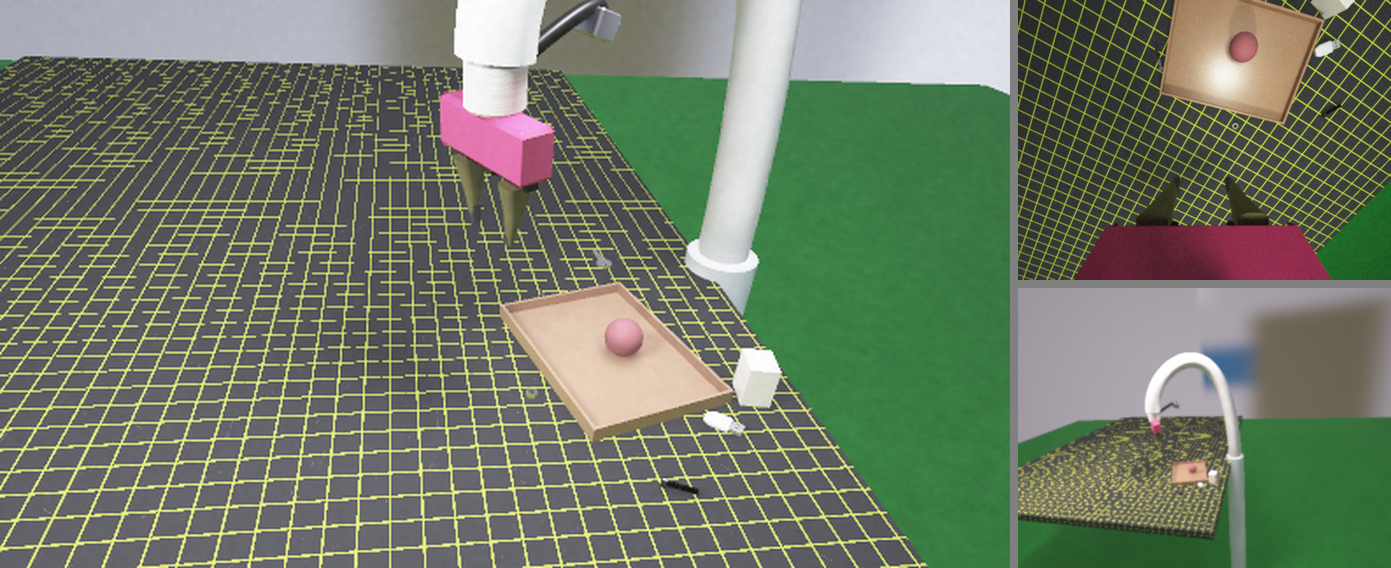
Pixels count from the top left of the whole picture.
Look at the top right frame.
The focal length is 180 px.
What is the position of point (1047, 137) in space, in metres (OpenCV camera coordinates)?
(-0.279, -0.004, 0.325)

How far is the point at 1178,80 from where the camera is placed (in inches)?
11.54

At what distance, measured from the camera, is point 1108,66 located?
289 mm

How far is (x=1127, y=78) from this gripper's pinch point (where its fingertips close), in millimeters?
218

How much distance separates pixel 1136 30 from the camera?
0.897 feet

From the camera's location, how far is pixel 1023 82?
29.6 cm

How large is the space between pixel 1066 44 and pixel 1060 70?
0.140 ft

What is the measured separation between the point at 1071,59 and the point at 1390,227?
2365 mm

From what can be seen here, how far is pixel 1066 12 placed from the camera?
0.872 feet

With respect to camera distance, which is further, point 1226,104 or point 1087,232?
point 1087,232

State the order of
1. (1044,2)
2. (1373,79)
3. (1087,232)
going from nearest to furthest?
(1044,2) < (1373,79) < (1087,232)

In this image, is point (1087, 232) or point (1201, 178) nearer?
point (1201, 178)

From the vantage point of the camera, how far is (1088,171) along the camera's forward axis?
34.6 centimetres

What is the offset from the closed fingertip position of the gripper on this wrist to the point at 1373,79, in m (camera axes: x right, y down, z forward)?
(0.277, -0.137, 0.120)

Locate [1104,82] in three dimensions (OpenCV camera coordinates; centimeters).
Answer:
(-16.2, -9.3, 29.6)

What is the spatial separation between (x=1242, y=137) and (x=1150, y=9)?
0.24 meters

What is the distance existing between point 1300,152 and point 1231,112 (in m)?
0.15

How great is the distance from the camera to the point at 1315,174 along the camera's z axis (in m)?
0.35

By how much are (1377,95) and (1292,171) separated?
18.7 centimetres

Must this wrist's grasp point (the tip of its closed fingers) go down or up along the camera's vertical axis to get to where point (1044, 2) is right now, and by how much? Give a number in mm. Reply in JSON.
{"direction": "up", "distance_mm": 236}

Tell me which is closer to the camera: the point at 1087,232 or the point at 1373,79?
the point at 1373,79

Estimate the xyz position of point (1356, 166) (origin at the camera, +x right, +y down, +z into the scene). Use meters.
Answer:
(0.287, 0.050, 0.346)

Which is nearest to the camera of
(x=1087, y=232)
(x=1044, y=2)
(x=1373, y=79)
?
(x=1044, y=2)

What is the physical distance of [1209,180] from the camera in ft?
1.16

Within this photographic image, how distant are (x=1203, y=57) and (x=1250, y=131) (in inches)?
5.71

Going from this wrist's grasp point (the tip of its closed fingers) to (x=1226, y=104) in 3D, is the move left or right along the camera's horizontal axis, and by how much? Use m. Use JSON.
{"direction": "right", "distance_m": 0.038}

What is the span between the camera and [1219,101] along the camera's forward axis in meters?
0.30
